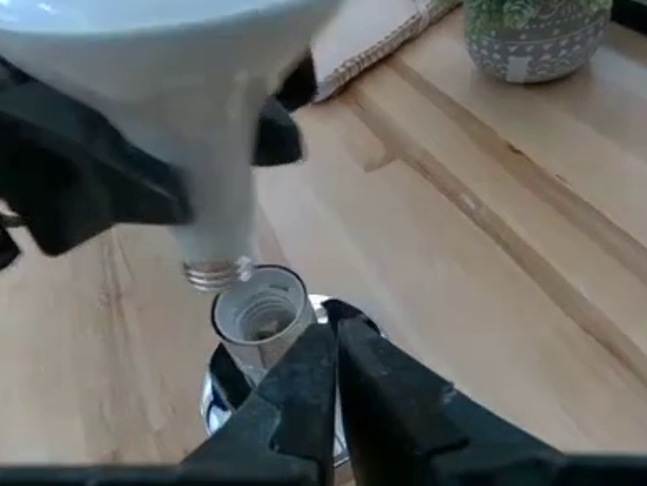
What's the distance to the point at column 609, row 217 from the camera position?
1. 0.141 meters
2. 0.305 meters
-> 2
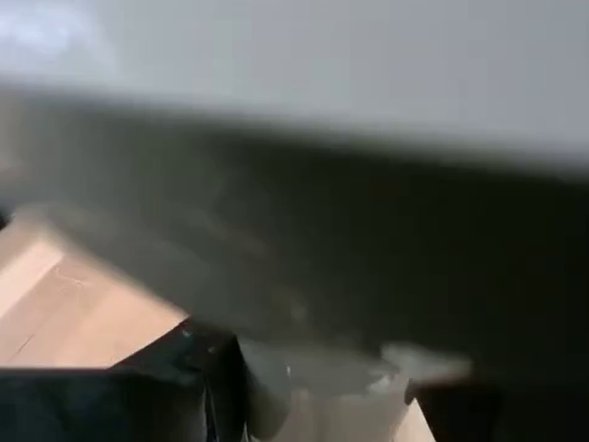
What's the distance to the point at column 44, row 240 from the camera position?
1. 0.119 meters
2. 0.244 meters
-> 2
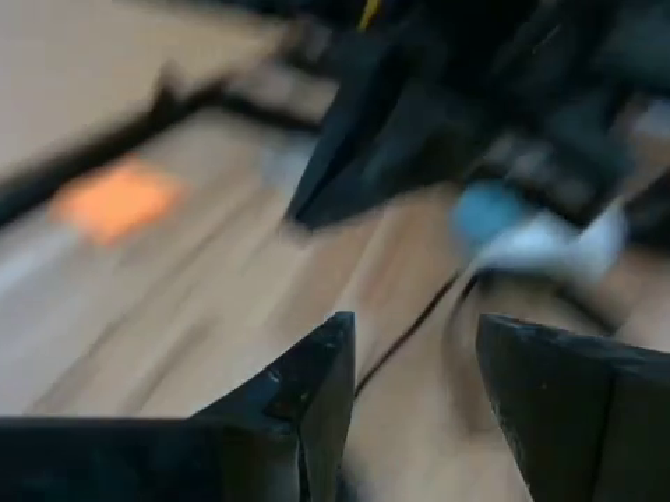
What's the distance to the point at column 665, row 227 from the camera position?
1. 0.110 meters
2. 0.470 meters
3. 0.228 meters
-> 2
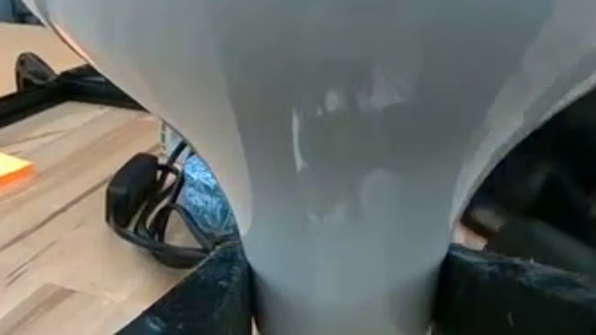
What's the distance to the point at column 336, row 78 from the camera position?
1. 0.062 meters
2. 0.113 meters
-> 1
